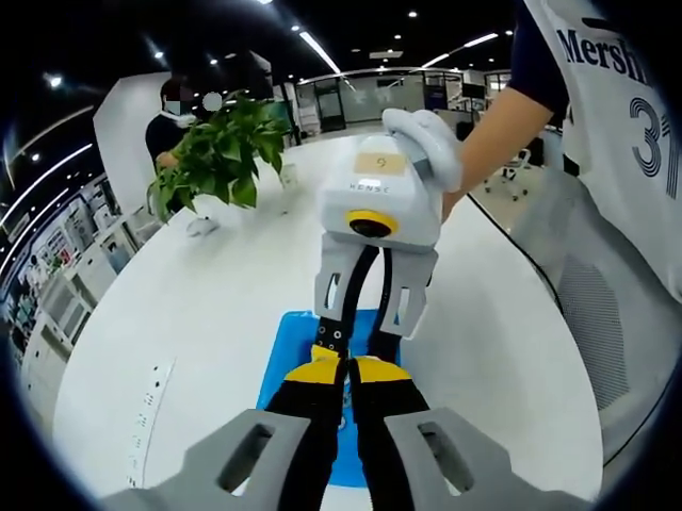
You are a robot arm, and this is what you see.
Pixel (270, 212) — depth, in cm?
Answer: 59.5
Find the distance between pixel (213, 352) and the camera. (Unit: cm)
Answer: 26.1
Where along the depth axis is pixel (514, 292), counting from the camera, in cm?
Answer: 25.6
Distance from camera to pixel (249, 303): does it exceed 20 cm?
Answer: yes
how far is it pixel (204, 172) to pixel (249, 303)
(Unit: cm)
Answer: 30.3
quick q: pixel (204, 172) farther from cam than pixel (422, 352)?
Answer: yes
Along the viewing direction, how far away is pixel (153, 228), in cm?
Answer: 164.5
